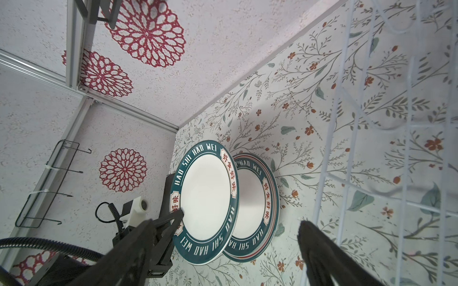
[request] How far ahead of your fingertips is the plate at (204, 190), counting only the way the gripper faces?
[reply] 16cm
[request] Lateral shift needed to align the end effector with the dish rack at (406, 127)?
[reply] right: 23cm
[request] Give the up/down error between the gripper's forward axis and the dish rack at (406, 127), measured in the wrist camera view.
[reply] up: 1cm
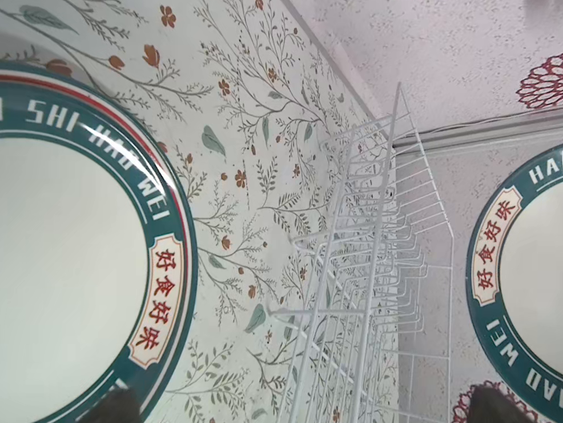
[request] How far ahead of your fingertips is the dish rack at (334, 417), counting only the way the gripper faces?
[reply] 24cm
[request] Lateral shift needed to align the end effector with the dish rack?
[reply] right: 4cm
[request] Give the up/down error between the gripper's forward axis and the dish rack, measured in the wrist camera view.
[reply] down: 36cm
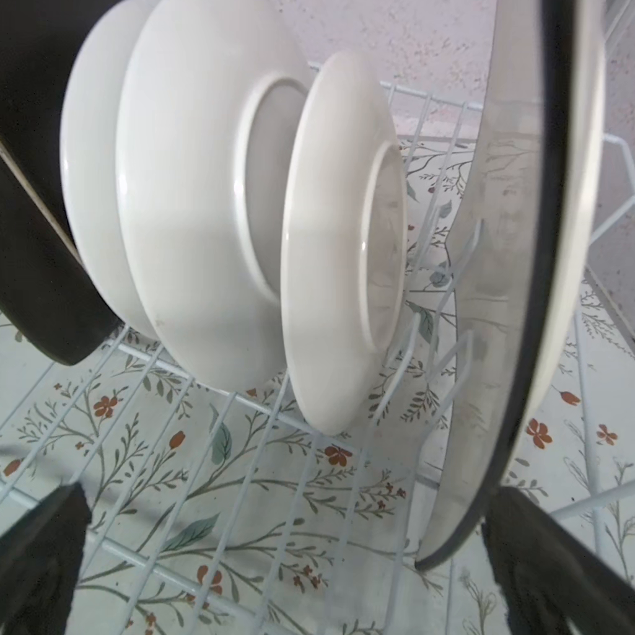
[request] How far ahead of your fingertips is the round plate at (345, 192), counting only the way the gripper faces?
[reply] 9cm
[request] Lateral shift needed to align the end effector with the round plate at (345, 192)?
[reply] right: 2cm
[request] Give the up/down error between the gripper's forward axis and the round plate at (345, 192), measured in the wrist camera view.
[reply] up: 4cm
